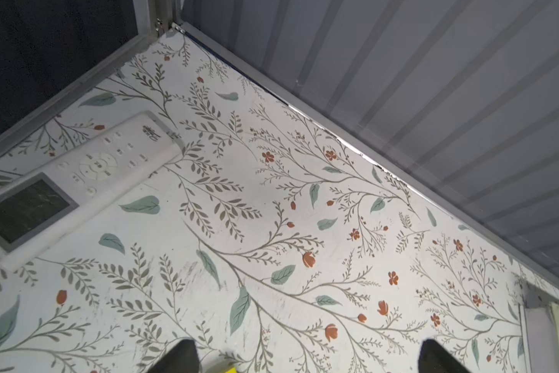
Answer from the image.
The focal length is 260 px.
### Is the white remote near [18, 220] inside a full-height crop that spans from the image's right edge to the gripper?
no

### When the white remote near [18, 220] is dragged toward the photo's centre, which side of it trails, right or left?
left

